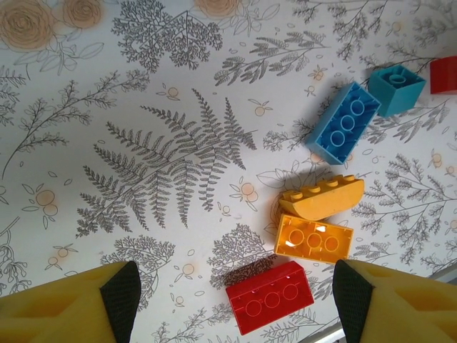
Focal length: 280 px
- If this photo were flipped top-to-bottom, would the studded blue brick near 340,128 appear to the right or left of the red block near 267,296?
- right
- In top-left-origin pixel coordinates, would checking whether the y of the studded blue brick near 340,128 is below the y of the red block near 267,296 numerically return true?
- yes
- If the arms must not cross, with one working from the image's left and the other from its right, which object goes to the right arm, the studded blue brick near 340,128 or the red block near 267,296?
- the studded blue brick
